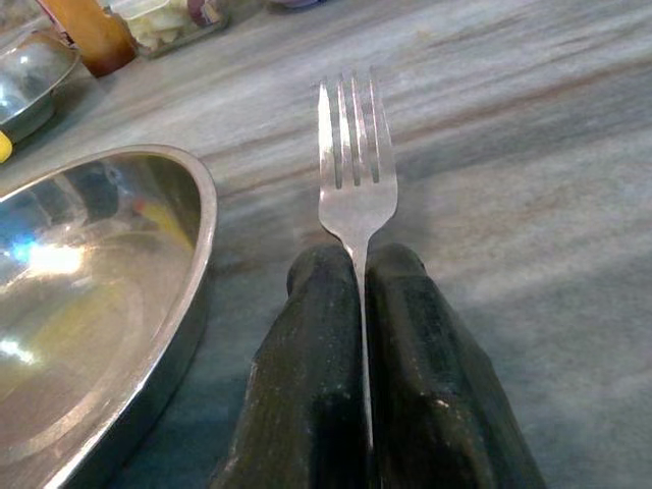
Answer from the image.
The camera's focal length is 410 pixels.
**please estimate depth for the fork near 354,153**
150 mm.

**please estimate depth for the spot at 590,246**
104 mm.

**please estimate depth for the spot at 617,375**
83 mm.

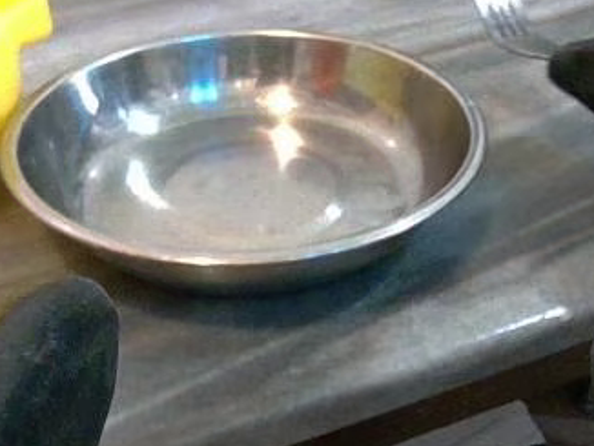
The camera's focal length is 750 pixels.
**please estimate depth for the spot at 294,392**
202 mm.

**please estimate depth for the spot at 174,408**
196 mm.

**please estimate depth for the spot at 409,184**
267 mm.

